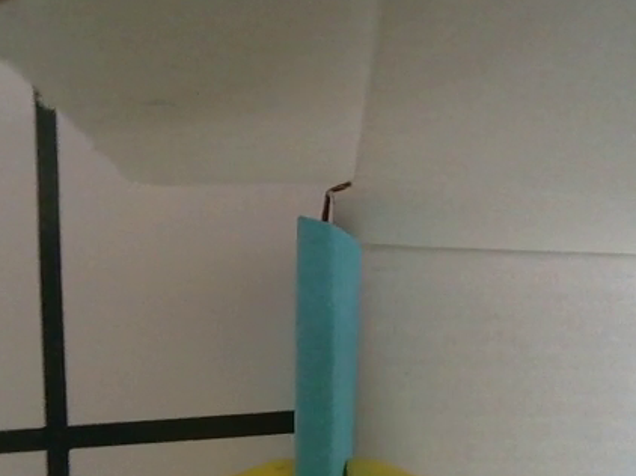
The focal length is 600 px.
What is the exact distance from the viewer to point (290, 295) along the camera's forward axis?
0.346ft

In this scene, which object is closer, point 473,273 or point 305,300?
point 305,300

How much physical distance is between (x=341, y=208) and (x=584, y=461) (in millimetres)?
63

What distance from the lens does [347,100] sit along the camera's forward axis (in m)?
0.11

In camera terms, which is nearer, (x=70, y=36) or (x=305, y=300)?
(x=305, y=300)

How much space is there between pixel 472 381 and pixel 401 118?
0.05m

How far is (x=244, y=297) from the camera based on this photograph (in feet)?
0.34

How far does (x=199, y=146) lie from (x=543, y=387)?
0.248 ft

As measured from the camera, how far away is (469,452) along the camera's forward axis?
0.10 metres

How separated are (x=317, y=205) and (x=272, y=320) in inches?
0.86

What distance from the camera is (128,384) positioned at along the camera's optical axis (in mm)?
101

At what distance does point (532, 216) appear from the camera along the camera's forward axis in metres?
0.11

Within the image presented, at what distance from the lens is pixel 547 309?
0.11m

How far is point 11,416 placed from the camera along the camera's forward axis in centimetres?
9.9

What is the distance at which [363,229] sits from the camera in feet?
0.35

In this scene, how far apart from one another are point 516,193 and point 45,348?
8.9cm

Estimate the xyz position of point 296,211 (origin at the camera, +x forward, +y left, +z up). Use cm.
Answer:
(10.7, 0.4, 0.5)

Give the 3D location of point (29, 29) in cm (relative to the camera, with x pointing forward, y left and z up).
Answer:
(10.8, 5.2, 3.7)

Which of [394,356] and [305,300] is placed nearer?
[305,300]

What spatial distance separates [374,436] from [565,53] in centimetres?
7.9

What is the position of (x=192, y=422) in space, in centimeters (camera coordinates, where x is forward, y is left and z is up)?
(10.2, 2.2, -3.2)
